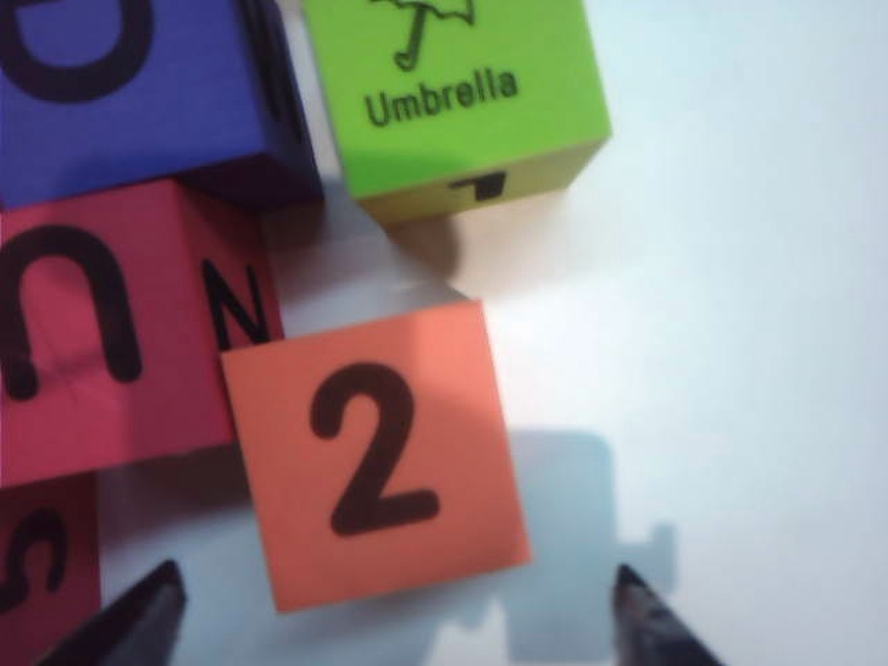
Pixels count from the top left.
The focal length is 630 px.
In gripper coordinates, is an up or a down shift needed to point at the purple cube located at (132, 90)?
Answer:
Up
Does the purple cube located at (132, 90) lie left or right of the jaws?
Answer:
Left
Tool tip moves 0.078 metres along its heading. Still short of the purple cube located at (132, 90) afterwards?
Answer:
No
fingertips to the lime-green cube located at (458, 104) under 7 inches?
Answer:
Yes
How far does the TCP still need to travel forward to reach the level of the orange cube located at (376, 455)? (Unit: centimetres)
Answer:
Approximately 2.7 centimetres
